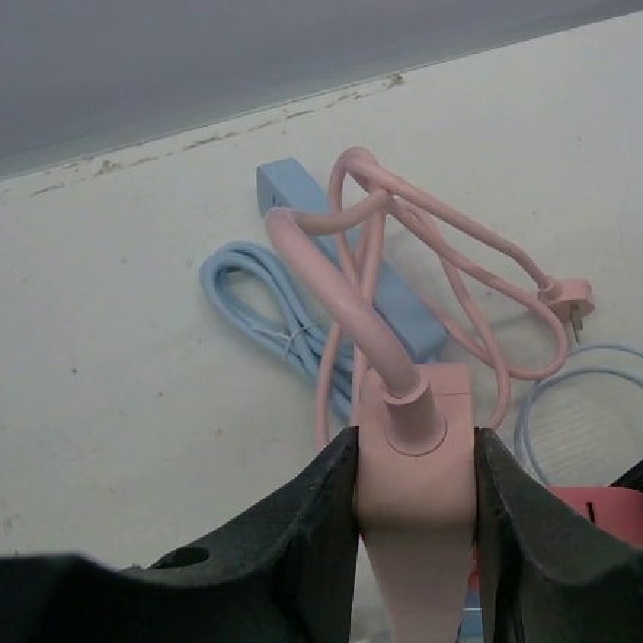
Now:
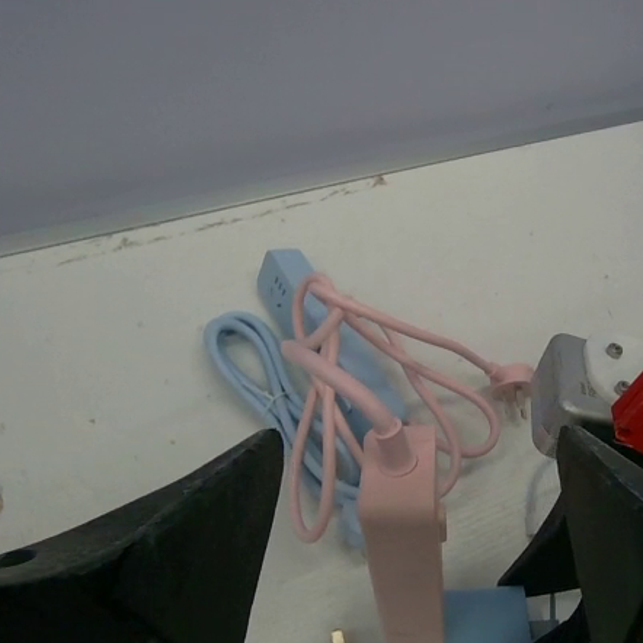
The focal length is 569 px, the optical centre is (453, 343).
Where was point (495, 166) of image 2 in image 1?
[535, 56]
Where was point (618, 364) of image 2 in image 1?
moved
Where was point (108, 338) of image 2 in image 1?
[90, 276]
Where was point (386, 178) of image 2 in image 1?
[404, 77]
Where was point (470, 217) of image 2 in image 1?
[504, 120]
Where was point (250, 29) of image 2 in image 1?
out of view
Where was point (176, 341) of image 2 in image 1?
[164, 278]
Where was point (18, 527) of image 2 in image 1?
out of view
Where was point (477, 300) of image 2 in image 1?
[511, 220]
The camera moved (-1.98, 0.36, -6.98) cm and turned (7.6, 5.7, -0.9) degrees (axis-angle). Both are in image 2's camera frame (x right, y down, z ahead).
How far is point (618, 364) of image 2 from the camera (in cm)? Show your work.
Same point in image 1: it moved, so can't triangulate
Depth by eye ≈ 18.9 cm
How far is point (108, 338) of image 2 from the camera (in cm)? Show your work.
Same point in image 1: (90, 276)
Lens distortion: small
Without the rotation = (90, 276) rotated by (-7.6, -5.7, 0.9) degrees = (9, 343)
Parallax in x = 9 - 108 = -99 px
Pixels from centre = 9 - 453 = -444 px
Depth = (focal length · move right - pixels from centre · move ahead) / parallax = (569 · (-1.98) - (-444) · (-6.98)) / (-99) = (-1126.62 - 3099.12) / (-99) = -4225.74 / (-99) = 42.7 cm
